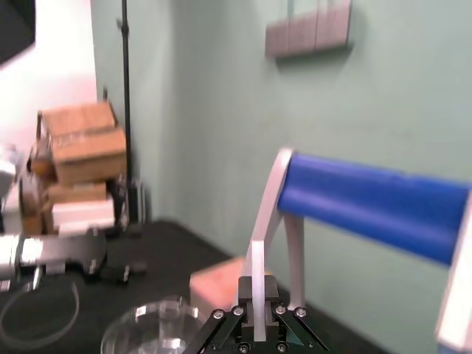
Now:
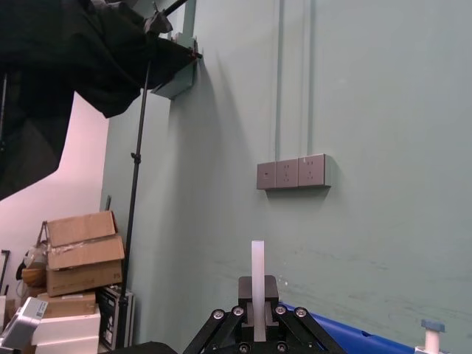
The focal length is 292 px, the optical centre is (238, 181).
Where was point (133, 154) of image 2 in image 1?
[118, 22]
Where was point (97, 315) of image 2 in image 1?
[110, 201]
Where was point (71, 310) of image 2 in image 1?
[85, 198]
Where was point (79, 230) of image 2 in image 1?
[77, 121]
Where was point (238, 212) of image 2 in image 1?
[244, 87]
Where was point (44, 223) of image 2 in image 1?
[40, 114]
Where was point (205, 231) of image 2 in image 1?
[209, 113]
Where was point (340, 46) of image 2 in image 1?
out of view
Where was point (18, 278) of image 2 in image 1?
[28, 170]
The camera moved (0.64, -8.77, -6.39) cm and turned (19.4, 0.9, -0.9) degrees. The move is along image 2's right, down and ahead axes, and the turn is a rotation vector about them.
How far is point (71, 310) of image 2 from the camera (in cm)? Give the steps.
In image 1: (85, 198)
Lens distortion: small
With the camera's turn undone = (85, 198) rotated by (-19.4, -0.9, 0.9) degrees = (65, 301)
Parallax in y = 301 - 310 = -9 px, too small to triangulate
Depth ≈ 154.3 cm
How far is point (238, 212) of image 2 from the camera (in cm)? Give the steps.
In image 1: (244, 87)
Lens distortion: small
With the camera's turn undone = (244, 87) rotated by (-19.4, -0.9, 0.9) degrees = (240, 189)
Parallax in y = 189 - 212 = -23 px
Pixels from centre = 189 - 181 = 8 px
Depth = (focal length × move down - pixels from centre × move ahead) / parallax = (292 × (-8.77) - 8 × (-6.39)) / (-23) = (-2560.84 - (-51.12)) / (-23) = -2509.72 / (-23) = 109.1 cm
